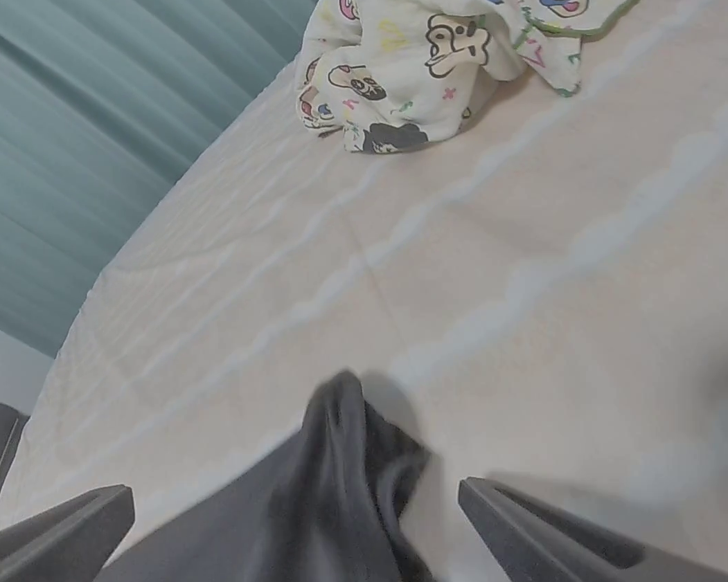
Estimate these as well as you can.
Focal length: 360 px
- distance from camera to point (16, 160)? Give it in cm.
- 108.6 cm from the camera.
- Estimate the distance from the camera to point (74, 361). Give it in cm.
- Roughly 63.3 cm from the viewpoint.
- what is distance between point (516, 23) and point (476, 578)
Give it in cm.
- I'd say 22.8 cm.
- distance camera point (516, 23)
Give it in cm.
- Estimated at 15.4 cm.
- does point (515, 271) exceed 6 cm in distance from the camera
- yep
- Straight-line distance, point (276, 316) to point (515, 271)? Give it in cm.
- About 14.6 cm.
- Distance from camera: which is greater, point (276, 316) or point (476, 578)?
- Point (276, 316) sits farther back.
